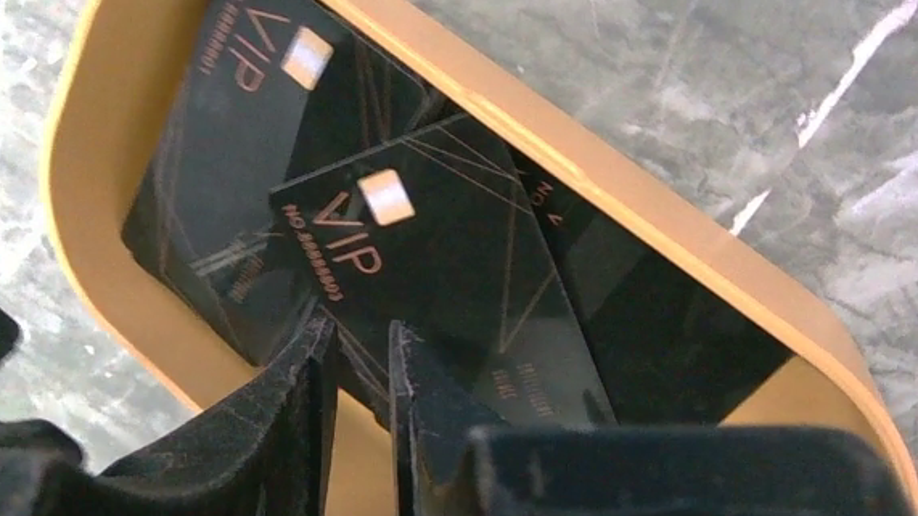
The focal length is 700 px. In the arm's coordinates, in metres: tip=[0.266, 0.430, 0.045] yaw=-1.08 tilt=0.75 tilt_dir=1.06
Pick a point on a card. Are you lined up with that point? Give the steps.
Card: at (409, 222)
Spot straight below the gripper: (433, 289)
Gap right in the image ≈ 0.006 m, ignoring height (the point only appears left of the landing spot because of the viewpoint)
Gap up in the image ≈ 0.023 m
Image right, in the arm's axes = (cos(yaw), sin(yaw)) = (cos(-1.08), sin(-1.08)) = (0.471, -0.882)
Image up, in the arm's axes = (-sin(yaw), cos(yaw)) = (0.882, 0.471)
Move = gap right × image right + gap up × image up = 0.006 × (0.471, -0.882) + 0.023 × (0.882, 0.471) = (0.023, 0.006) m
New position = tip + move = (0.266, 0.430) + (0.023, 0.006) = (0.289, 0.436) m
Length of the move = √(0.023² + 0.006²) = 0.024 m
Lined up (within 0.02 m)? 0.024 ≥ 0.02, so no
